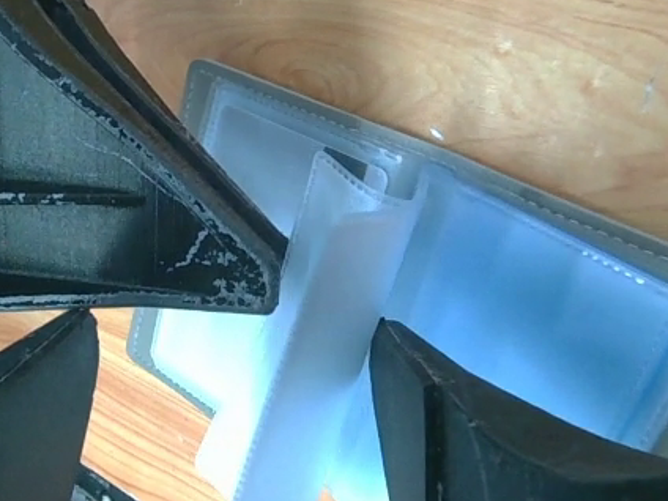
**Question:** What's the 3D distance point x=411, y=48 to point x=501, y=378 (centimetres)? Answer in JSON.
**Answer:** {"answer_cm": 8.1}

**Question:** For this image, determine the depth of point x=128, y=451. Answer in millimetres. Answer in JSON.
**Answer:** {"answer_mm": 255}

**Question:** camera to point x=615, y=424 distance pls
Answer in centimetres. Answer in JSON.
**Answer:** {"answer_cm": 15.0}

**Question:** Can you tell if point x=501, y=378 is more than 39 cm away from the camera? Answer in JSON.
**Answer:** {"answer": false}

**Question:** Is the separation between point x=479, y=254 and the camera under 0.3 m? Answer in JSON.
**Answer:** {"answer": true}

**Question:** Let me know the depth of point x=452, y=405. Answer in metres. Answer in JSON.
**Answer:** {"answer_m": 0.093}

